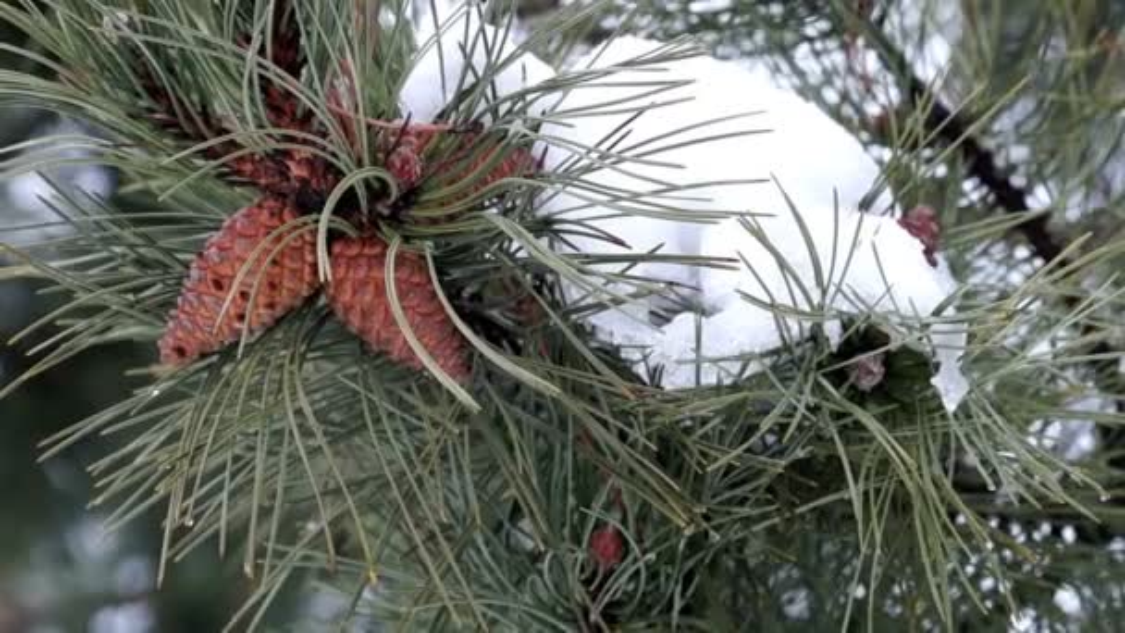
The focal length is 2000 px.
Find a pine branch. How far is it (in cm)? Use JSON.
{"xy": [970, 150], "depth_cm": 73.4}
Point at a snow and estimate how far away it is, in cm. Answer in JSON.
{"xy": [702, 202], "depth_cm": 55.3}
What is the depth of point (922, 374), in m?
0.548
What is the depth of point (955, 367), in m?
0.534
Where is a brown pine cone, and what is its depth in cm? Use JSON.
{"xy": [224, 273], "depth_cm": 51.2}
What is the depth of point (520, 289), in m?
0.564
